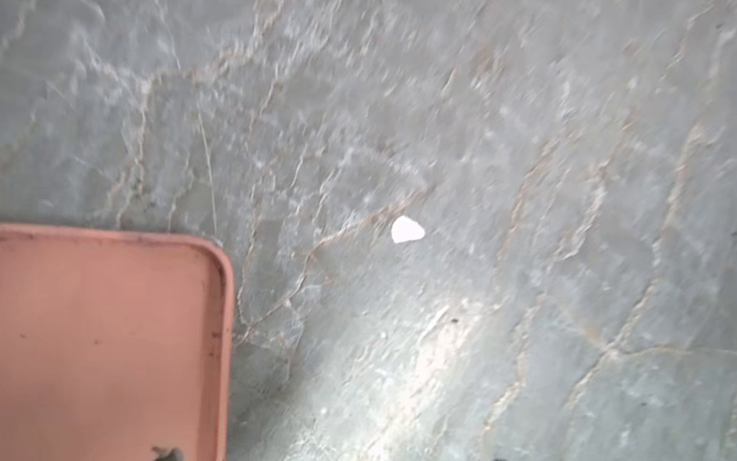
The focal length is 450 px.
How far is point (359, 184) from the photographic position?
16.0 centimetres

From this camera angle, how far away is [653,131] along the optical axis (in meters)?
0.215

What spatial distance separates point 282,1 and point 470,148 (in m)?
0.086

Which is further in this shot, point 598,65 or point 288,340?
point 598,65

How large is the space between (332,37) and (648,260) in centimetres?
16.0

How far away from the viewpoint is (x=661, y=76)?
22.0cm

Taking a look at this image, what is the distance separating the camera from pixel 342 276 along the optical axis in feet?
0.509

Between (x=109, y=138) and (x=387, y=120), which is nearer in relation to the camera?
(x=109, y=138)

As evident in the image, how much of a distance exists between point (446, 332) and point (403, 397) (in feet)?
0.088

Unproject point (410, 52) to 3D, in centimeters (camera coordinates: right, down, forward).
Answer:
(1.5, -6.3, 17.3)

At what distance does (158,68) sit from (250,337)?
0.085 meters

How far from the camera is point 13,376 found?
0.118 m

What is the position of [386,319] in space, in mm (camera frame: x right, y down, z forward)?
(6, 29, 160)

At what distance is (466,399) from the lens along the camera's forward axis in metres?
0.168

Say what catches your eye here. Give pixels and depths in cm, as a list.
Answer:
- white fleck (406, 230): 16.6 cm
- pink phone case (71, 403): 12.3 cm

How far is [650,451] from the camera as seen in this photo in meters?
0.197

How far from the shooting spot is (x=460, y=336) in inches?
6.68

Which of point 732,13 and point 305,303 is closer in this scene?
point 305,303
